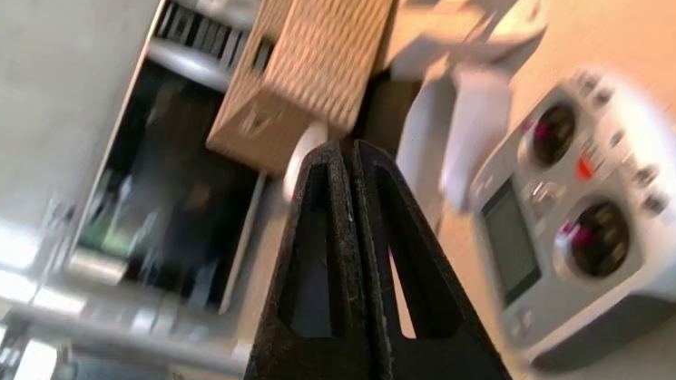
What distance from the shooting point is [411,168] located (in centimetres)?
60.2

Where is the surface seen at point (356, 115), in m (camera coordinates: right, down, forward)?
(0.022, -0.100, 0.784)

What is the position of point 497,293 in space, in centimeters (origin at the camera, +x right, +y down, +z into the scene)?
(10.8, 7.1, 41.1)

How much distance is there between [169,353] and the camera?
736 millimetres

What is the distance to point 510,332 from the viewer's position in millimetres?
389

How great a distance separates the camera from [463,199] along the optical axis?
520 millimetres

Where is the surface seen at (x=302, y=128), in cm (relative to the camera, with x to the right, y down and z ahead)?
(-5.1, -8.5, 80.0)

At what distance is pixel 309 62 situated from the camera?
2.473 feet

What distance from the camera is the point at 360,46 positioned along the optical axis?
79.2 centimetres

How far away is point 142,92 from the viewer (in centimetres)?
94.6

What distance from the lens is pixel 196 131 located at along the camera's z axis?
0.992m

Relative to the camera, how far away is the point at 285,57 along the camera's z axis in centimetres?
73.8
